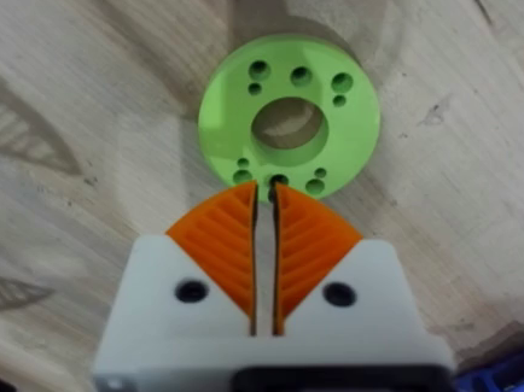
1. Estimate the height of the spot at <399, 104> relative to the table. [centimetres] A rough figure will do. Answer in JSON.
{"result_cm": 0}
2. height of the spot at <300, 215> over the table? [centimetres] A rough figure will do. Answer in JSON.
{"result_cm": 9}
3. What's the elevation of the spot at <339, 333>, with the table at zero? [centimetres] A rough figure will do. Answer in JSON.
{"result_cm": 15}
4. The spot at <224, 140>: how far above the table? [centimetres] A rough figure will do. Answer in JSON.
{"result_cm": 2}
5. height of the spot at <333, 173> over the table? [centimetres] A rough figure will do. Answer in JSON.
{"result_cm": 2}
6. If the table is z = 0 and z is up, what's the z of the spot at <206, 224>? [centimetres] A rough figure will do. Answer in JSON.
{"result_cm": 10}
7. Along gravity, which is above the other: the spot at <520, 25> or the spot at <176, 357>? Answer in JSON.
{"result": "spot at <176, 357>"}
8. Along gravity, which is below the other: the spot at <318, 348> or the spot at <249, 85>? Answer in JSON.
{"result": "spot at <249, 85>"}
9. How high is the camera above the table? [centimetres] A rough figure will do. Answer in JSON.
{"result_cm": 20}
